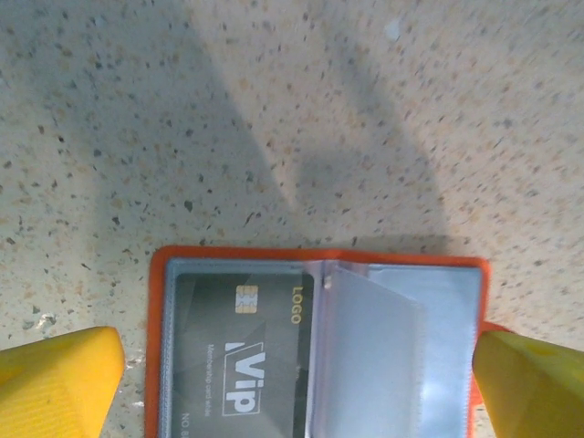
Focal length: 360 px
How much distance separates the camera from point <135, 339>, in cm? 14.2 centimetres
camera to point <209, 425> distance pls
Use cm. 14.8 centimetres
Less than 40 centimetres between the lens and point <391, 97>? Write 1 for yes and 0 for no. 1
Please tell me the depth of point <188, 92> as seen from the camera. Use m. 0.140 metres
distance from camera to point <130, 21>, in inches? 5.2 inches
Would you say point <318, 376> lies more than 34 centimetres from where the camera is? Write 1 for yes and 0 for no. 0
